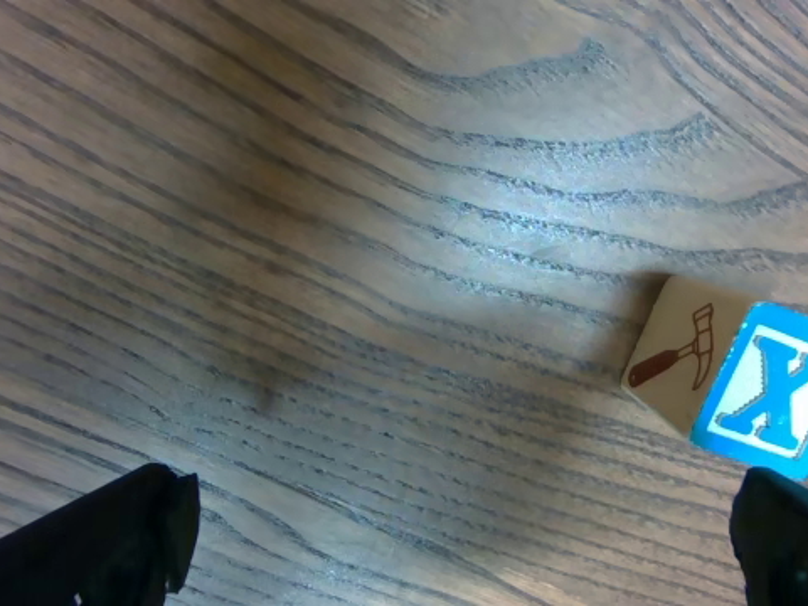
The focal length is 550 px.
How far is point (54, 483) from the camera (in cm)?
12.2
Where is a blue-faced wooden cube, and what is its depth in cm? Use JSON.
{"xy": [743, 369], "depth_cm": 10.4}
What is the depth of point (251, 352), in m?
0.122
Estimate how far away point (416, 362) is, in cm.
12.7
